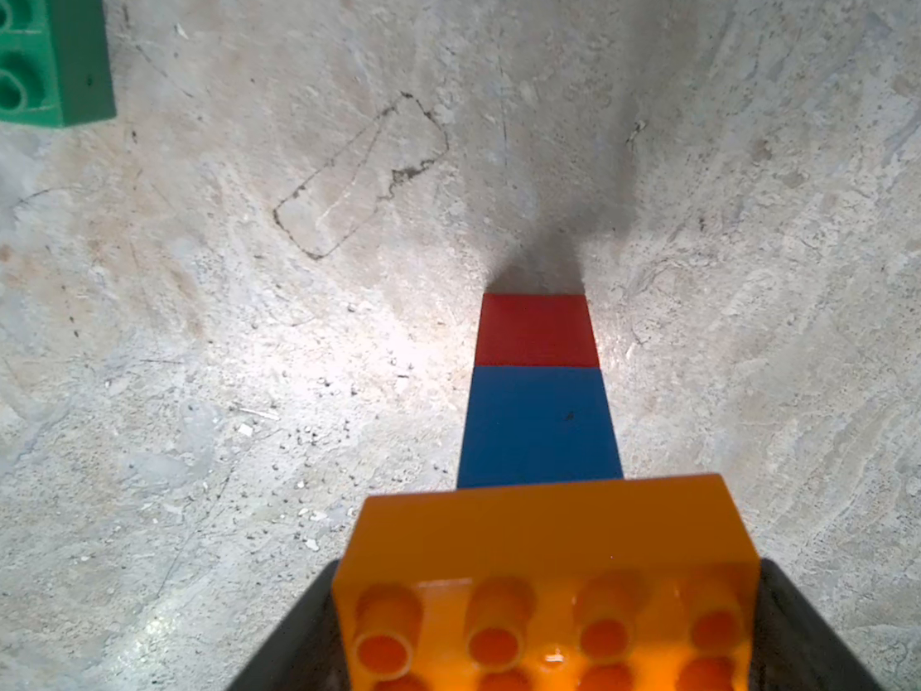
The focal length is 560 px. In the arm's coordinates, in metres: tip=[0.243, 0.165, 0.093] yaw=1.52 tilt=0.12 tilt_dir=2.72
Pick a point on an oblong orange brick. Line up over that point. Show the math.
Oblong orange brick: at (545, 634)
Spot straight below the gripper: (546, 593)
Gap right in the image ~ 0.000 m
Gap up in the image ~ 0.004 m
Image right, in the arm's axes = (cos(yaw), sin(yaw)) = (cos(1.52), sin(1.52)) = (0.051, 0.999)
Image up, in the arm's axes = (-sin(yaw), cos(yaw)) = (-0.999, 0.051)
Move = gap right * image right + gap up * image up = 0.000 * (0.051, 0.999) + 0.004 * (-0.999, 0.051) = (-0.004, 0.000) m
Goal = tip + move = (0.243, 0.165) + (-0.004, 0.000) = (0.239, 0.165) m
Distance to move = sqrt((-0.004)**2 + 0.000**2) = 0.004 m
Lined up before the move (within 0.02 m)? 0.004 < 0.02, so yes
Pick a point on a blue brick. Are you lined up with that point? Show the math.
Blue brick: at (542, 424)
Spot straight below the gripper: (546, 593)
Gap right in the image ~ 0.001 m
Gap up in the image ~ 0.007 m
Image right, in the arm's axes = (cos(yaw), sin(yaw)) = (cos(1.52), sin(1.52)) = (0.051, 0.999)
Image up, in the arm's axes = (-sin(yaw), cos(yaw)) = (-0.999, 0.051)
Move = gap right * image right + gap up * image up = 0.001 * (0.051, 0.999) + 0.007 * (-0.999, 0.051) = (-0.007, 0.001) m
Goal = tip + move = (0.243, 0.165) + (-0.007, 0.001) = (0.236, 0.166) m
Distance to move = sqrt((-0.007)**2 + 0.001**2) = 0.007 m
Lined up (within 0.02 m)? 0.007 < 0.02, so yes
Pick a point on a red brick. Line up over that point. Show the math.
Red brick: at (537, 332)
Spot straight below the gripper: (546, 593)
Gap right in the image ~ 0.000 m
Gap up in the image ~ 0.012 m
Image right, in the arm's axes = (cos(yaw), sin(yaw)) = (cos(1.52), sin(1.52)) = (0.051, 0.999)
Image up, in the arm's axes = (-sin(yaw), cos(yaw)) = (-0.999, 0.051)
Move = gap right * image right + gap up * image up = 0.000 * (0.051, 0.999) + 0.012 * (-0.999, 0.051) = (-0.012, 0.001) m
Goal = tip + move = (0.243, 0.165) + (-0.012, 0.001) = (0.231, 0.166) m
Distance to move = sqrt((-0.012)**2 + 0.001**2) = 0.012 m
Lined up before the move (within 0.02 m)? 0.012 < 0.02, so yes
